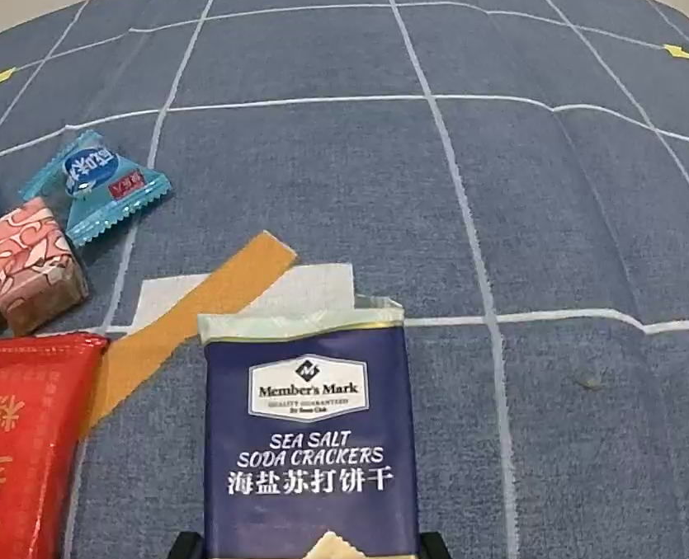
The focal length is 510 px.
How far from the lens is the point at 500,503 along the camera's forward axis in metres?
0.12

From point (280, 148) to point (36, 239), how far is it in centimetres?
10.4

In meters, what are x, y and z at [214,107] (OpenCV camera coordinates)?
(-0.060, -0.087, 0.234)

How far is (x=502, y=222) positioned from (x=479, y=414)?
0.08 m

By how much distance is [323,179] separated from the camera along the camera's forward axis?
19.7cm

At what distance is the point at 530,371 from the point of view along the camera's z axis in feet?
0.47

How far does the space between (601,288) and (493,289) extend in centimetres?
4.1

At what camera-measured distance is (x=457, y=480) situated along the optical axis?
0.410 ft

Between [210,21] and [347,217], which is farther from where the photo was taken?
[210,21]

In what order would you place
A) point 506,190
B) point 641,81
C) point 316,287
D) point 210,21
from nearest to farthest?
point 316,287
point 506,190
point 641,81
point 210,21

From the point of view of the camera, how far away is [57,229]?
6.35 inches

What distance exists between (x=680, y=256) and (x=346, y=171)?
0.454 ft

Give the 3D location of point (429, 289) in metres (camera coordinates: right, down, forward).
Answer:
(0.027, 0.003, 0.163)

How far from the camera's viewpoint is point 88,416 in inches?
5.49

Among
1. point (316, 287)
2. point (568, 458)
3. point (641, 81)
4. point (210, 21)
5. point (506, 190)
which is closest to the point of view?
point (568, 458)

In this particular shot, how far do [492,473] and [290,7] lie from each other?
0.31m

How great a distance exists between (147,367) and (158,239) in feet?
0.18

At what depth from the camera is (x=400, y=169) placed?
0.20 metres

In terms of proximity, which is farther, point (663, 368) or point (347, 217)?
point (347, 217)

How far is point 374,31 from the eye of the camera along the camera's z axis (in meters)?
0.28

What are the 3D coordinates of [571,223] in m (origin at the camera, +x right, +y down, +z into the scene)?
(0.086, -0.026, 0.181)

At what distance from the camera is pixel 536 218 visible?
0.599 ft

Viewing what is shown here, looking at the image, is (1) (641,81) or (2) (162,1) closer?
(1) (641,81)
